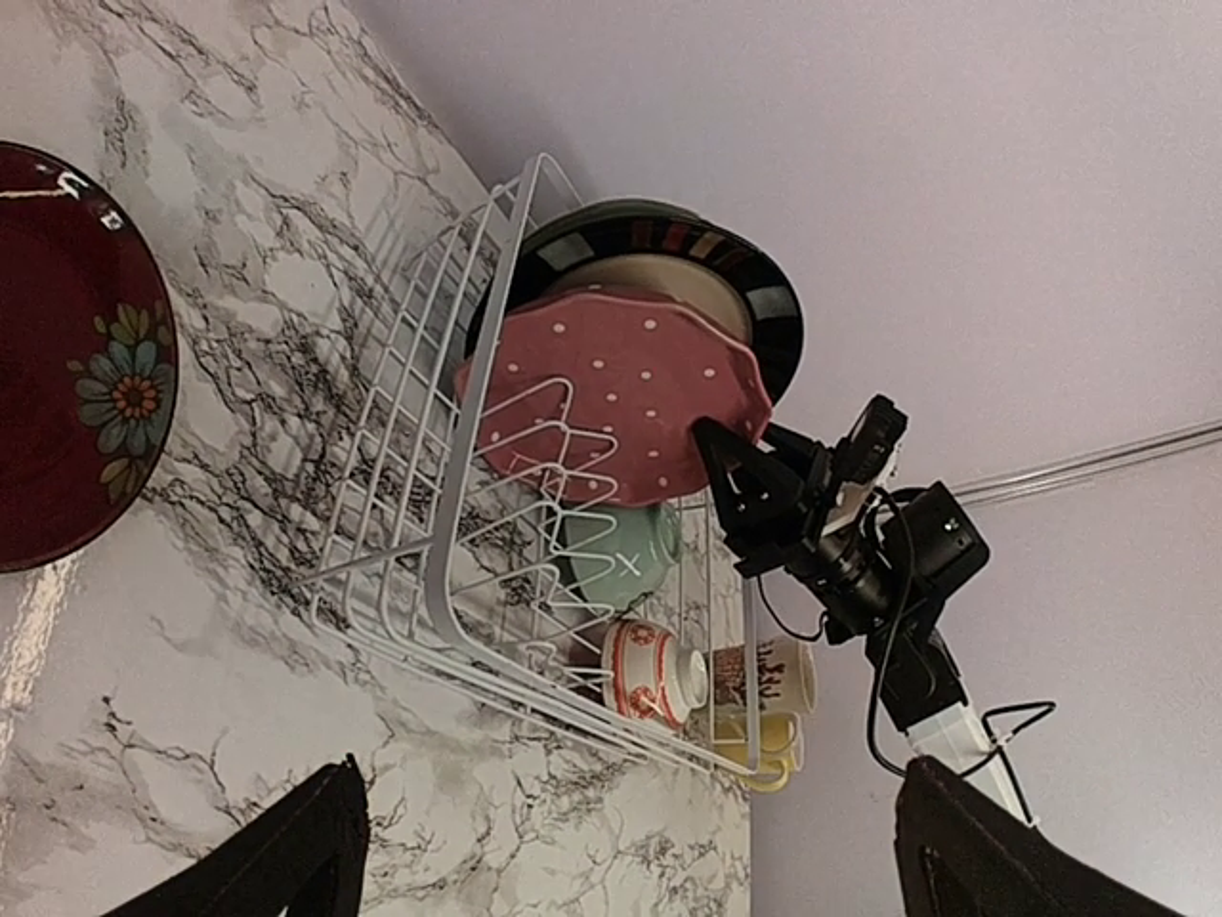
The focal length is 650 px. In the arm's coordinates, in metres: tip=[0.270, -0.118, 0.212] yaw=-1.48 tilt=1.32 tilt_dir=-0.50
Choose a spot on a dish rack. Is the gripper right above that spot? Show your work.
Dish rack: pixel (440, 577)
Spot straight below the gripper: (112, 738)
Offset right in the image ≈ 0.054 m
Offset up in the image ≈ 0.069 m
Image right, in the arm's axes = (cos(yaw), sin(yaw)) = (cos(-1.48), sin(-1.48)) = (0.091, -0.996)
Image up, in the arm's axes = (-sin(yaw), cos(yaw)) = (0.996, 0.091)
Move = offset right × image right + offset up × image up = 0.054 × (0.091, -0.996) + 0.069 × (0.996, 0.091) = (0.074, -0.048) m
Target = tip + move = (0.270, -0.118) + (0.074, -0.048) = (0.344, -0.166) m
Length of the move = √(0.074² + (-0.048)²) = 0.088 m
Lined up (within 0.02 m)? 0.088 ≥ 0.02, so no
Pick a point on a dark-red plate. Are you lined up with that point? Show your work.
Dark-red plate: pixel (86, 323)
Spot straight below the gripper: (112, 738)
Offset right in the image ≈ -0.064 m
Offset up in the image ≈ 0.144 m
Image right, in the arm's axes = (cos(yaw), sin(yaw)) = (cos(-1.48), sin(-1.48)) = (0.091, -0.996)
Image up, in the arm's axes = (-sin(yaw), cos(yaw)) = (0.996, 0.091)
Move = offset right × image right + offset up × image up = -0.064 × (0.091, -0.996) + 0.144 × (0.996, 0.091) = (0.138, 0.077) m
Target = tip + move = (0.270, -0.118) + (0.138, 0.077) = (0.408, -0.041) m
Length of the move = √(0.138² + 0.077²) = 0.158 m
Lined up (within 0.02 m)? 0.158 ≥ 0.02, so no
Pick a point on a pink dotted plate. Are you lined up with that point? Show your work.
Pink dotted plate: pixel (652, 371)
Spot straight below the gripper: (112, 738)
Offset right in the image ≈ 0.192 m
Offset up in the image ≈ 0.242 m
Image right, in the arm's axes = (cos(yaw), sin(yaw)) = (cos(-1.48), sin(-1.48)) = (0.091, -0.996)
Image up, in the arm's axes = (-sin(yaw), cos(yaw)) = (0.996, 0.091)
Move = offset right × image right + offset up × image up = 0.192 × (0.091, -0.996) + 0.242 × (0.996, 0.091) = (0.259, -0.169) m
Target = tip + move = (0.270, -0.118) + (0.259, -0.169) = (0.529, -0.287) m
Length of the move = √(0.259² + (-0.169)²) = 0.309 m
Lined up (within 0.02 m)? 0.309 ≥ 0.02, so no
